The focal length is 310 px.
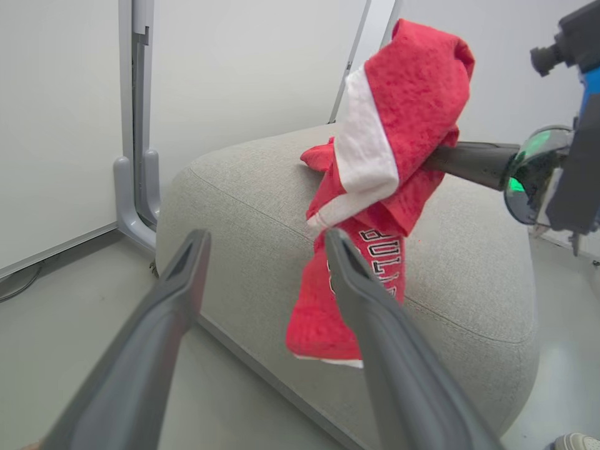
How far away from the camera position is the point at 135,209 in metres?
0.747

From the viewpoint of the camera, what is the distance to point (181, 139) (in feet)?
2.489

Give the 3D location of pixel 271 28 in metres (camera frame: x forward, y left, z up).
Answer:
(0.843, 0.081, 0.562)

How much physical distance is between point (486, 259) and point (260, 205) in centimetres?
29.3

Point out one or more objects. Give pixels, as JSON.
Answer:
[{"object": "shoe", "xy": [579, 442]}]

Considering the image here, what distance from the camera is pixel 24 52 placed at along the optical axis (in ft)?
1.312

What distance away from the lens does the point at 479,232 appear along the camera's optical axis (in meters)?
0.447

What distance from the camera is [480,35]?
3.556 feet

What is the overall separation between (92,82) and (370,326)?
649 millimetres

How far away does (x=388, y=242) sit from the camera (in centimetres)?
23.0

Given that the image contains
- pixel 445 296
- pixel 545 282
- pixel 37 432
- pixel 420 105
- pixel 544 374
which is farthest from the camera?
pixel 545 282

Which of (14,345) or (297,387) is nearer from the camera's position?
(297,387)

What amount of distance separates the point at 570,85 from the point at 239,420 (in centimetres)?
135.7

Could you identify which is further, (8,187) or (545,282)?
(545,282)

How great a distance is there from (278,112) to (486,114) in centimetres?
77.6

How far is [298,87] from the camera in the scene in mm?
1125

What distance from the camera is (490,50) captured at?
1084 mm

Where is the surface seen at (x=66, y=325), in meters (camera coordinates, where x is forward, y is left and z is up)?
(0.542, 0.442, -0.191)
